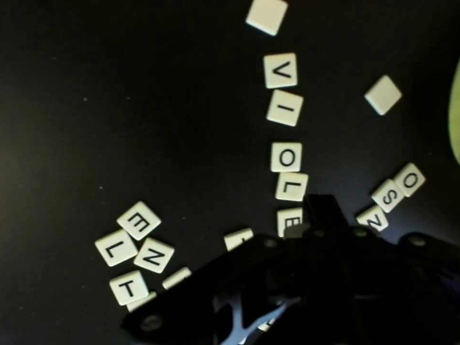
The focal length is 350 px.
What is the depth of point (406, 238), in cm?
12.5
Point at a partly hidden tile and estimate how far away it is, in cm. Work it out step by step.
Location: (116, 247)
Edge pixels: (101, 255), (132, 240)
Apparent size = sqrt((132 - 101)^2 + (255 - 240)^2) = 34 px
Physical size: about 2.0 cm
Distance from the camera = focal length * physical size / apparent size = 350 * 2.0 / 34 = 20.6 cm
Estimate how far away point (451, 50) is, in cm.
23.7
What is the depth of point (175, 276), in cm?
23.4
